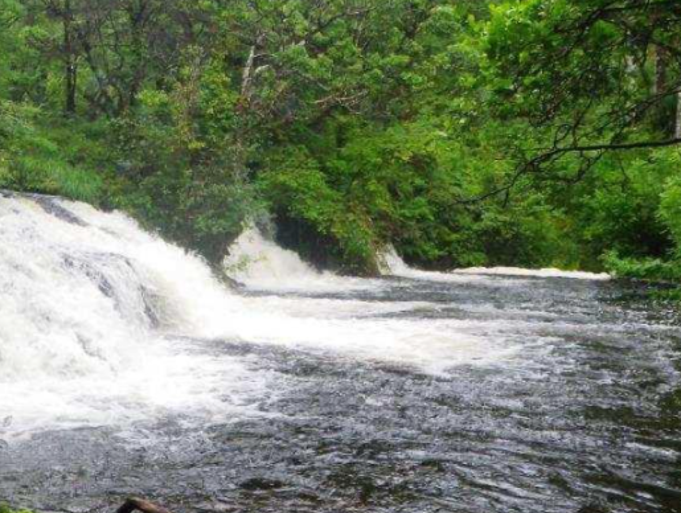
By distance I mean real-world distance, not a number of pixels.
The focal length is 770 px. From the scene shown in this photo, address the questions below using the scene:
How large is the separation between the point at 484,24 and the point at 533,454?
3711mm

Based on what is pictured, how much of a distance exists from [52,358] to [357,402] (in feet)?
12.7

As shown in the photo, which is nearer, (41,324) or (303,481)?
(303,481)

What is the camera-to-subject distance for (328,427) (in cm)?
709

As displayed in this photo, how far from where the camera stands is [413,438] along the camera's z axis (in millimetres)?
6882

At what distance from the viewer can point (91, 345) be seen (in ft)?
32.1

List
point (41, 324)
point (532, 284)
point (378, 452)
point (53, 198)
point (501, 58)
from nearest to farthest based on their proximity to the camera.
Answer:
point (501, 58), point (378, 452), point (41, 324), point (53, 198), point (532, 284)

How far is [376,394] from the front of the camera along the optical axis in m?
8.34

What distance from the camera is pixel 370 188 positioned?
2363cm

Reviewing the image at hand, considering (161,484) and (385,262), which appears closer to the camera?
(161,484)

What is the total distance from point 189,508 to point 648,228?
2371 cm

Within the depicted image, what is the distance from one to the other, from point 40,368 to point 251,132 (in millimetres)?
12305

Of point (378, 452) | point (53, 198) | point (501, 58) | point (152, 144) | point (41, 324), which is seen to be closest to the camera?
point (501, 58)

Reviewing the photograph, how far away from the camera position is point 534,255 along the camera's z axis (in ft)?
99.6

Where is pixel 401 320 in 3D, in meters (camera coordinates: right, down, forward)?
(1.02, 1.11, 13.55)

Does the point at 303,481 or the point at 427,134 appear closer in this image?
the point at 303,481

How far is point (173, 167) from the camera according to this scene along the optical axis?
59.5 feet

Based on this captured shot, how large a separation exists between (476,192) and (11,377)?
812 inches

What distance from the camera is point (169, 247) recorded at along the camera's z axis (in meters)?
16.9

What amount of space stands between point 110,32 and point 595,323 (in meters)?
14.5

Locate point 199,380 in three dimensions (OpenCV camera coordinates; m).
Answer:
(-1.65, 1.44, 8.80)

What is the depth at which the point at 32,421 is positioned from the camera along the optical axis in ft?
22.8

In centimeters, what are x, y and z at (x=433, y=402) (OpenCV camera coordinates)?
(93, 150, 809)
